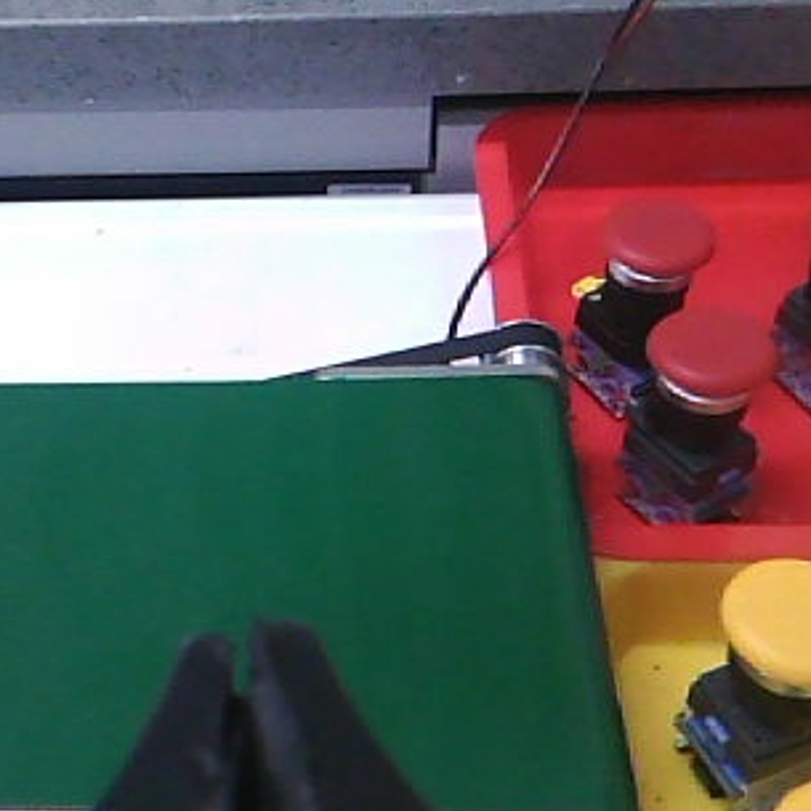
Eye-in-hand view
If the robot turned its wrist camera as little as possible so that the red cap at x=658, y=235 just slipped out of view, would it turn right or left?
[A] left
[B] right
[A]
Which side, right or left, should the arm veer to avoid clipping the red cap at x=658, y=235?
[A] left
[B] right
[A]
